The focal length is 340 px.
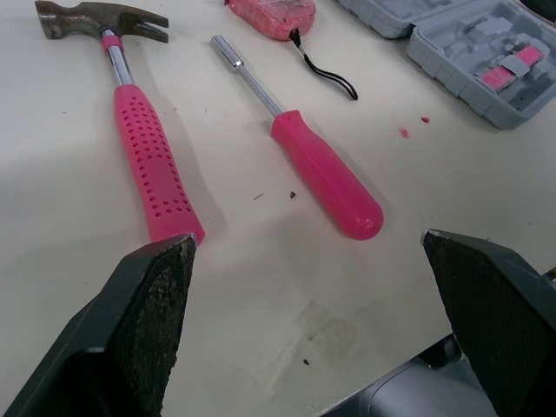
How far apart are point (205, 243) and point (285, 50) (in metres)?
0.172

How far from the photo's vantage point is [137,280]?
66 mm

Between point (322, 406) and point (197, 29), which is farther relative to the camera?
point (197, 29)

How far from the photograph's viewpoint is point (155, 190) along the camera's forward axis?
6.17 inches

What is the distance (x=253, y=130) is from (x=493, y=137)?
0.608 ft

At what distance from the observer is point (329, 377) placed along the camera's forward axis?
140 millimetres

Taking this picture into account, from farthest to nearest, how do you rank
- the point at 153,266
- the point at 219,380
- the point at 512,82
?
the point at 512,82 → the point at 219,380 → the point at 153,266

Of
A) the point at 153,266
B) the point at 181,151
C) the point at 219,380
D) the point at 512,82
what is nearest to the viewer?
the point at 153,266

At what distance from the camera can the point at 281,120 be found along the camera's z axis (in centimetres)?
20.4

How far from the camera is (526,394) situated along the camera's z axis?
0.207 ft

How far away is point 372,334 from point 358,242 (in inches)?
1.86

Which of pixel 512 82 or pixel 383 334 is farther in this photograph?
pixel 512 82

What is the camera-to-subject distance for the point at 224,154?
18.8 centimetres

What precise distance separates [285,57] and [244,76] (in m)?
0.042

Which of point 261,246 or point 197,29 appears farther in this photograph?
point 197,29

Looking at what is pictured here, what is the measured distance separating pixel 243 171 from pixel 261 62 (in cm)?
10.0

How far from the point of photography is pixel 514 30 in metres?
0.359

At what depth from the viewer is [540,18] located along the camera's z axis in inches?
14.10

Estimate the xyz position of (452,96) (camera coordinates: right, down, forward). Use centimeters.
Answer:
(13.9, -9.2, 27.9)

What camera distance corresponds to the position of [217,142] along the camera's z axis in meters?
0.191

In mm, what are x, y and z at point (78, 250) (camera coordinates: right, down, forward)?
(-86, 18, 142)

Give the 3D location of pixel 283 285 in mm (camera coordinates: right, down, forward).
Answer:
(1, 35, 156)

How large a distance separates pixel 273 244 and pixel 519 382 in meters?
0.114
